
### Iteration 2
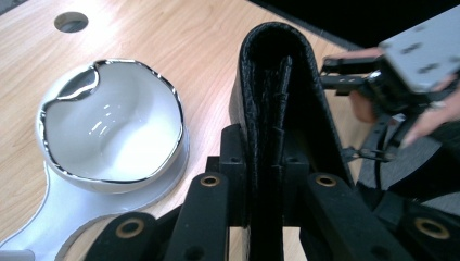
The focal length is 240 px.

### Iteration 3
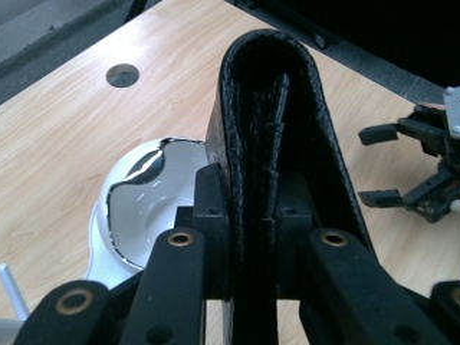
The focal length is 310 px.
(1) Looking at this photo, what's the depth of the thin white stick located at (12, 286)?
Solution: 21.7 cm
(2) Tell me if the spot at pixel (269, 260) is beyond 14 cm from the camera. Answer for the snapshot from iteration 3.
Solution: no
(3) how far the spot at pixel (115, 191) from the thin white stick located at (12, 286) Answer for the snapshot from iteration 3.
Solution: 10.1 cm
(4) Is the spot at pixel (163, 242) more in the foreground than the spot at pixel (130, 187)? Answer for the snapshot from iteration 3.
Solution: yes
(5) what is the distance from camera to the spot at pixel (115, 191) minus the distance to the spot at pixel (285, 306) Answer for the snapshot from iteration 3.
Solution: -7.7 cm
